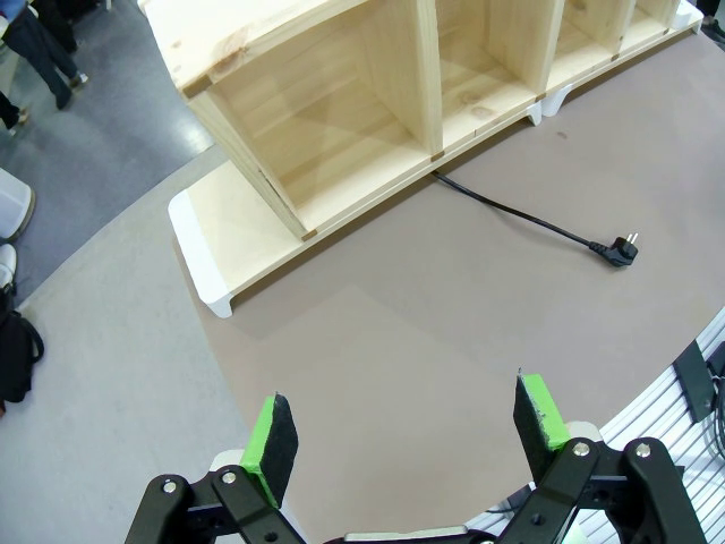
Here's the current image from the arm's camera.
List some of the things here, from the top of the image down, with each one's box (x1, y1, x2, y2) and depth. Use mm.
- wooden shelf: [137, 0, 367, 97]; 246 mm
- wooden shelf: [622, 6, 667, 52]; 508 mm
- wooden shelf: [547, 19, 613, 91]; 508 mm
- wooden shelf: [441, 34, 536, 148]; 512 mm
- wooden shelf: [256, 80, 429, 229]; 522 mm
- wooden shelf: [169, 162, 302, 305]; 529 mm
- black power plug: [588, 233, 638, 267]; 455 mm
- black bag: [0, 286, 44, 405]; 1348 mm

